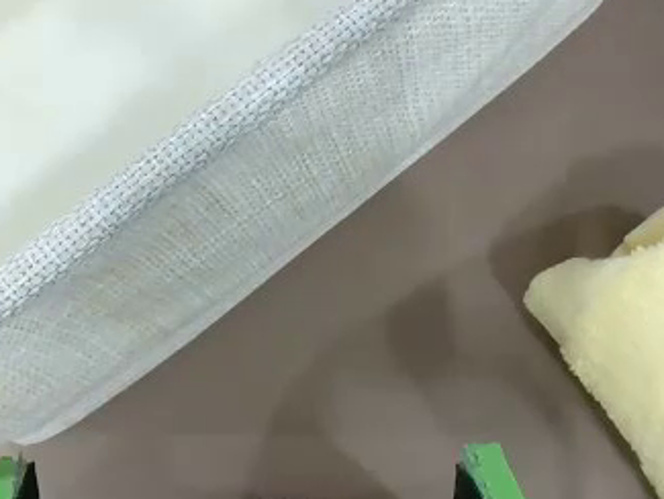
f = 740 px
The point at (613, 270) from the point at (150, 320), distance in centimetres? 12.2 cm
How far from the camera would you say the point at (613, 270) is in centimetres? 19.1 cm
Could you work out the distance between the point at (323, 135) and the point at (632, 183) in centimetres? 15.0 cm
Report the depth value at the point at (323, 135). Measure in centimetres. 14.3 cm
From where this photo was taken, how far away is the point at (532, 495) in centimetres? 23.4 cm
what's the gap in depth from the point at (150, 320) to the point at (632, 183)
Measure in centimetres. 7.2 cm
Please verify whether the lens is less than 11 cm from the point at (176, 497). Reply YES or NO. NO
